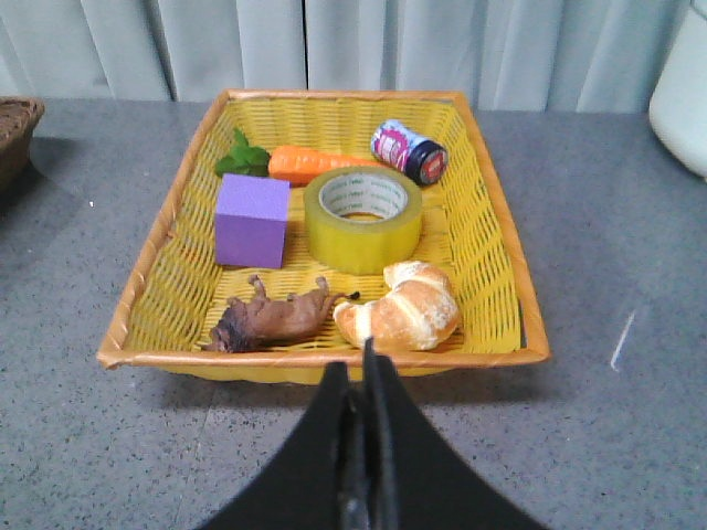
Q: Tell me how far the end effector's fingertips are from the tape at (355, 245). Give it in mm.
A: 350 mm
Q: Tell me how far the end effector's fingertips are from the purple block at (251, 204). Give it in mm.
A: 365 mm
Q: Tell me how far the end effector's fingertips are from the yellow basket at (172, 300). Give it in mm.
A: 334 mm
